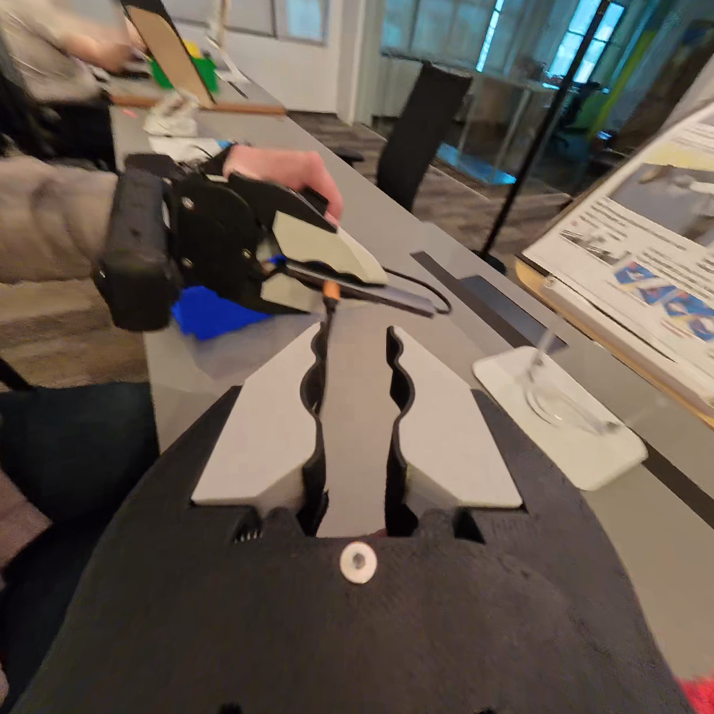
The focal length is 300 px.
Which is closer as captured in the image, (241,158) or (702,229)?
(241,158)

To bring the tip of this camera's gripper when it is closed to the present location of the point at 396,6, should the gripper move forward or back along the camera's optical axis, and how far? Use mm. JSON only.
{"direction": "forward", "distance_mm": 3902}

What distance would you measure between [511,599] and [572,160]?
6.538 metres

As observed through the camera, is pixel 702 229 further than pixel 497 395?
No

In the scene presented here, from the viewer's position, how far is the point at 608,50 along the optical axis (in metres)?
4.210

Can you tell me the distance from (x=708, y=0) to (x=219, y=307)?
236.17 inches

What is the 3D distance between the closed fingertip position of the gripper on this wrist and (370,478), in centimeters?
26.3

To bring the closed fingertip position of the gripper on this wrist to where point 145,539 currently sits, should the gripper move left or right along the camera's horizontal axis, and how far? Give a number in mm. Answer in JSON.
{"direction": "left", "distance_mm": 40}

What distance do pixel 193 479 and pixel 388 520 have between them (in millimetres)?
312

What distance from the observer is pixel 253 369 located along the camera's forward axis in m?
0.445

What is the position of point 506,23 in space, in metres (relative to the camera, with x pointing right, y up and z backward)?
(2.212, 4.933, -4.437)

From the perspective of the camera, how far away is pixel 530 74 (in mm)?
4335

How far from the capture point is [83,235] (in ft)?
0.795

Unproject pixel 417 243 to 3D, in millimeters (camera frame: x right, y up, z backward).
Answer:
(159, 298, -789)

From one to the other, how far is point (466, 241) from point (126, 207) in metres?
2.610

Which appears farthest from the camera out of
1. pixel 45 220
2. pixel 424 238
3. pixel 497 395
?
pixel 424 238

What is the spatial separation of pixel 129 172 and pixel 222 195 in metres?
0.056

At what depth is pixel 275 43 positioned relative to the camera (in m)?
3.808

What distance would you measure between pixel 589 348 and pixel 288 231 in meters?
0.639

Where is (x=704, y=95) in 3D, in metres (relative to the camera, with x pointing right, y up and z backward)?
(2.969, 2.236, -2.556)

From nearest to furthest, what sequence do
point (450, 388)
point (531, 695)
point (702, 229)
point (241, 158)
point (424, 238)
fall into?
1. point (531, 695)
2. point (450, 388)
3. point (241, 158)
4. point (702, 229)
5. point (424, 238)

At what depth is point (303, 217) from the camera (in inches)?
7.64

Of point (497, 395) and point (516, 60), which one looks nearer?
point (497, 395)

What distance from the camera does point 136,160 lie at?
83.3 centimetres

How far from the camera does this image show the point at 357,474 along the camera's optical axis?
0.361 meters

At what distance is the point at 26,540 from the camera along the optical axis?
285 mm

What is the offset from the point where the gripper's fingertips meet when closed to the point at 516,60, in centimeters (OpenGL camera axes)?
(241.3, 447.1, -438.5)
